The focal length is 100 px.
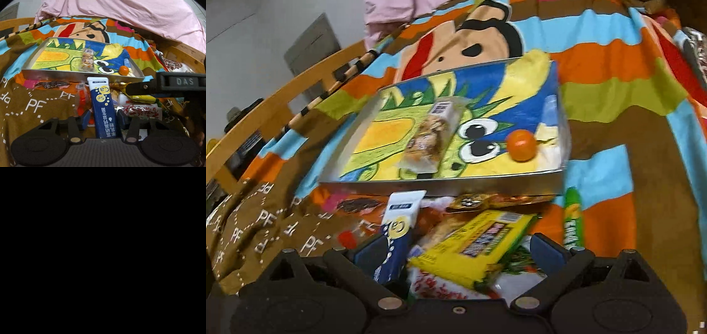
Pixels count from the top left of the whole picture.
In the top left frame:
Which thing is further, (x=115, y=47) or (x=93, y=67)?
(x=115, y=47)

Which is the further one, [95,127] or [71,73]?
[71,73]

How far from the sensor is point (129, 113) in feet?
0.534

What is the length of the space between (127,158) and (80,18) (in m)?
0.686

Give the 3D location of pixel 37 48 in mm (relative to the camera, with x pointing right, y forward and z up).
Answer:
(-231, 249, 143)

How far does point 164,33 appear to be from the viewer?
1.628 feet

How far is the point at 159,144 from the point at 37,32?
56.4cm

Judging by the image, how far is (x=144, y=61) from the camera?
1.401ft

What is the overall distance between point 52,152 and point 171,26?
2.734 feet

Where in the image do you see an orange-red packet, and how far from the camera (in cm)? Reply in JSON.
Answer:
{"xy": [82, 101], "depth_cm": 15.0}

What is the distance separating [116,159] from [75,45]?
0.419 m

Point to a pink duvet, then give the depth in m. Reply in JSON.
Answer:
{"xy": [115, 15], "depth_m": 0.514}

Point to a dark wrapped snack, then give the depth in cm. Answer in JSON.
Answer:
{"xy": [51, 84], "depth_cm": 19.1}

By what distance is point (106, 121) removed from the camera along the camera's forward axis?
5.64 inches

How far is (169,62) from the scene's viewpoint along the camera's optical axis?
1.524ft

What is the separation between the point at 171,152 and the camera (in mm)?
37

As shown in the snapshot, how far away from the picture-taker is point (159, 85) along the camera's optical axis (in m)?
0.081

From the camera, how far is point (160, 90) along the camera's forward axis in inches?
3.23

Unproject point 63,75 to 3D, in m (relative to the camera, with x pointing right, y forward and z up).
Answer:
(-0.095, 0.208, 0.031)

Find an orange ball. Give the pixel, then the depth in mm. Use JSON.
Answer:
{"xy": [124, 70], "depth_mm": 295}

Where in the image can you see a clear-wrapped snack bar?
[88, 61]

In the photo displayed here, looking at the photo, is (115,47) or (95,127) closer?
(95,127)

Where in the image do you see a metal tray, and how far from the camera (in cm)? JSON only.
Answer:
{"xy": [51, 75], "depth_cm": 20.0}
